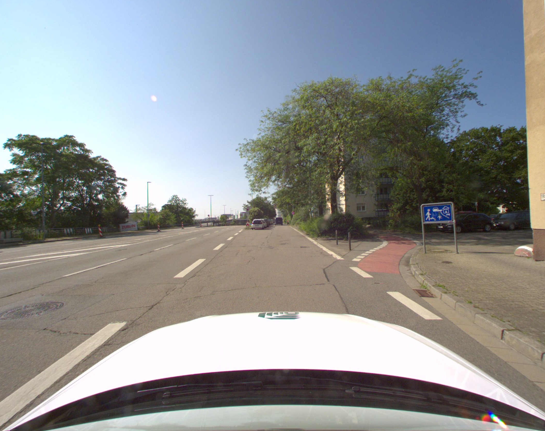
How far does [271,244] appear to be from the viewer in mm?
14635

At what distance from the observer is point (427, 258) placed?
8279 millimetres

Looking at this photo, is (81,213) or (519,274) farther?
(81,213)

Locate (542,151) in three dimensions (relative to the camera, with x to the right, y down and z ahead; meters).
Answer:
(7.06, -1.66, 6.47)

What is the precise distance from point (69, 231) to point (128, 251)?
2948 cm

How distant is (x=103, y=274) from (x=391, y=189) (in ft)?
147

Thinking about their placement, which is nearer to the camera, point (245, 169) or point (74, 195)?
point (245, 169)

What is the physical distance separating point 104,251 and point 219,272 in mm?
8802

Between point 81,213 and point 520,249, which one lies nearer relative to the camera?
point 520,249

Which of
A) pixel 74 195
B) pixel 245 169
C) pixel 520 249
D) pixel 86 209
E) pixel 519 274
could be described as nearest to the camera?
pixel 519 274

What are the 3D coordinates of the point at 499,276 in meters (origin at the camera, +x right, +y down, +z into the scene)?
(4.83, 1.28, 5.27)

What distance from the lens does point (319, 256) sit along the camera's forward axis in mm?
9690

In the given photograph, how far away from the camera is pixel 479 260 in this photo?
23.9 feet

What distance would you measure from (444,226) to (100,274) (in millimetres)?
22661

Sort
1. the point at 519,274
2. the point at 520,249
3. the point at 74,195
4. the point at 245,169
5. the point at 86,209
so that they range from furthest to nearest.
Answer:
1. the point at 74,195
2. the point at 86,209
3. the point at 245,169
4. the point at 520,249
5. the point at 519,274

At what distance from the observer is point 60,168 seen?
3449 centimetres

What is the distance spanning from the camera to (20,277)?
676 cm

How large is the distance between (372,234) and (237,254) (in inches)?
500

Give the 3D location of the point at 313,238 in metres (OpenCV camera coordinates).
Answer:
(2.98, 1.65, 17.96)

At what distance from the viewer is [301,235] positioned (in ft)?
69.4

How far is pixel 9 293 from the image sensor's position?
17.3ft

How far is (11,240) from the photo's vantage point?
22.5 m

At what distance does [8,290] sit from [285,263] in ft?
22.2
